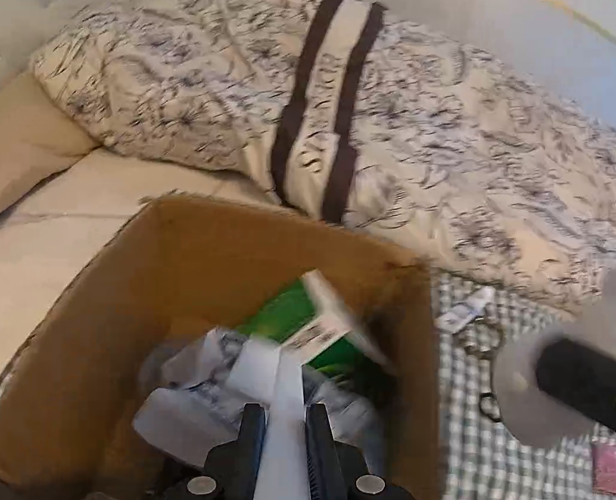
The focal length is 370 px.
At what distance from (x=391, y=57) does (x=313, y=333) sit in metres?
0.62

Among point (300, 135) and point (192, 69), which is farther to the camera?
point (192, 69)

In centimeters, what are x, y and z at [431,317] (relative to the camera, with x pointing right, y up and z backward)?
(8.1, -4.2, -22.9)

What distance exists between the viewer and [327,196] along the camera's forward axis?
0.49m

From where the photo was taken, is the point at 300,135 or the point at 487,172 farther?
the point at 487,172

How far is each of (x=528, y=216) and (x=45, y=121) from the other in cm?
85.8

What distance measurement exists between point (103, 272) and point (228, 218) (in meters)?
0.10

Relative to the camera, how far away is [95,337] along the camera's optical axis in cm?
21.2

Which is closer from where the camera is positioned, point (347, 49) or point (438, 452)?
point (438, 452)

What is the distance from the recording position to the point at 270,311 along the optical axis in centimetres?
27.7

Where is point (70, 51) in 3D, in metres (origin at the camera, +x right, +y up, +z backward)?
(-0.438, 0.417, -0.529)

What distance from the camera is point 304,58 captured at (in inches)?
25.56

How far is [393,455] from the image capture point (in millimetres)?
198

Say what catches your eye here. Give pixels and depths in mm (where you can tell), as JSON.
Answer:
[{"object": "crumpled white packet", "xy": [201, 384], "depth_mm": 189}, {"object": "green carton", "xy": [327, 325], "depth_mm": 239}, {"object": "cardboard box", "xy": [236, 247], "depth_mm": 294}, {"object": "white comb", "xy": [282, 450]}]

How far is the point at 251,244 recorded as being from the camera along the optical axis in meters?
0.29

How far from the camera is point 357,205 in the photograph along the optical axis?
48.1 centimetres

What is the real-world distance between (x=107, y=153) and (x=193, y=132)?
0.26 meters

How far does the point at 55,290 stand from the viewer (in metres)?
0.37
